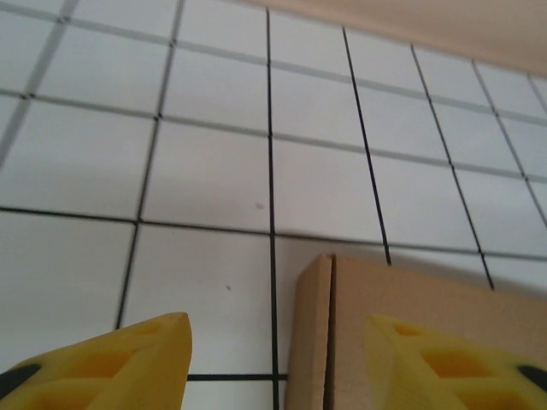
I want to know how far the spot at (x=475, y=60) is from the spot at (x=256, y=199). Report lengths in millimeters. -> 421 millimeters.
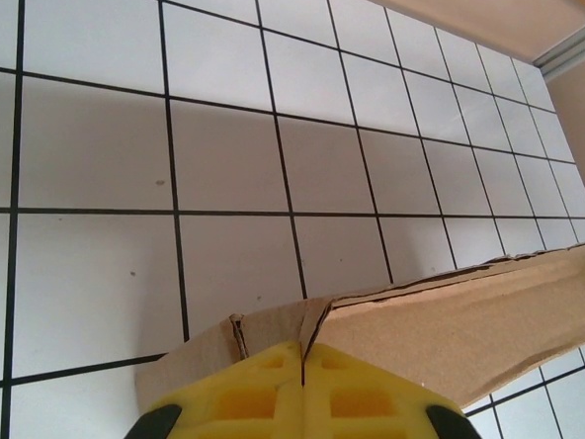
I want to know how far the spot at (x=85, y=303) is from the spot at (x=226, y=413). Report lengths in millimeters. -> 209 millimeters.
